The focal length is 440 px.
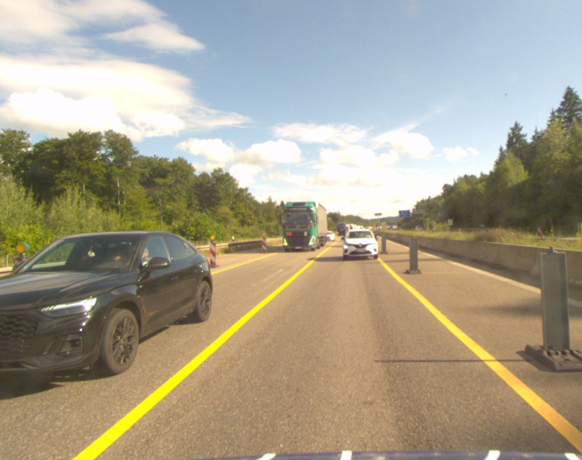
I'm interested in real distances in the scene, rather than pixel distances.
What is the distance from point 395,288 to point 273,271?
7.60 metres

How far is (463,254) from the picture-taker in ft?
67.4

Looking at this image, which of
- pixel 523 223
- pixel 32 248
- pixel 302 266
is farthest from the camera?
pixel 523 223

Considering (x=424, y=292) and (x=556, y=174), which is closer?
(x=424, y=292)

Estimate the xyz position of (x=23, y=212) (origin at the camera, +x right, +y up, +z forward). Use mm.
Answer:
(-20664, 1380, 37654)

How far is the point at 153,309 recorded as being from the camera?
603 cm

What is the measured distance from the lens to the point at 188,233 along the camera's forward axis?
5514cm

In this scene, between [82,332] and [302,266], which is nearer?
[82,332]

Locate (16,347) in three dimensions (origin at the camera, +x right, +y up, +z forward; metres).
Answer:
(-2.45, -1.07, 4.35)

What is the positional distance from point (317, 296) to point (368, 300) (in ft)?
5.60

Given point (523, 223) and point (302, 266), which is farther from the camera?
point (523, 223)

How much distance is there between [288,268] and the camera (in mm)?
19675

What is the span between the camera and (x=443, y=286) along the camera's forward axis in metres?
11.3

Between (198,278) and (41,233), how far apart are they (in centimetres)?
2818

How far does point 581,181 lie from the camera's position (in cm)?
4581

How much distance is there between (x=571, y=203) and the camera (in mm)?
49628

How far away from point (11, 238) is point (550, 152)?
56.6 meters

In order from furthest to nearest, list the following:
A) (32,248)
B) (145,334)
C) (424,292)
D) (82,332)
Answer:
1. (32,248)
2. (424,292)
3. (145,334)
4. (82,332)

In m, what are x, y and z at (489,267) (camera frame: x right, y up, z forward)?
(7.91, -1.47, 16.27)

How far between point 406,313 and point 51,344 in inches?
230

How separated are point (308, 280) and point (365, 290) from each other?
11.7 ft

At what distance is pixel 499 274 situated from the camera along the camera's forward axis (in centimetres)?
1330

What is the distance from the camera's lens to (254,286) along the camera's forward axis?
13.9 metres
